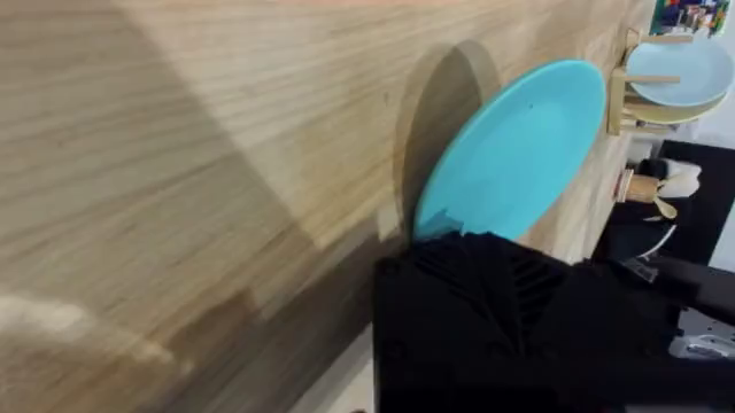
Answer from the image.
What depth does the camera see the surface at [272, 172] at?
4.4 inches
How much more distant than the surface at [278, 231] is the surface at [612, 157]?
25.2 inches
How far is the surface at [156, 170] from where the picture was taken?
3.4 inches
